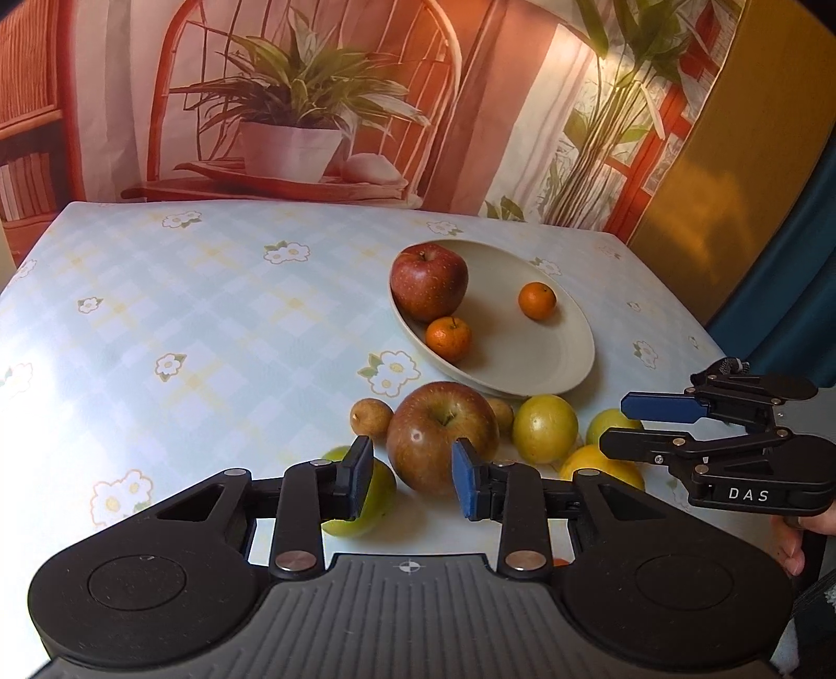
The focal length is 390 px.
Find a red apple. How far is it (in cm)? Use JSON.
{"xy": [439, 413], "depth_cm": 20.7}
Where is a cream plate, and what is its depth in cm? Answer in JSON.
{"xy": [518, 356], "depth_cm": 32.9}
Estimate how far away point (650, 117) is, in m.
0.518
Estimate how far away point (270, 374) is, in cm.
25.8
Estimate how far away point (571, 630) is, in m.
0.042
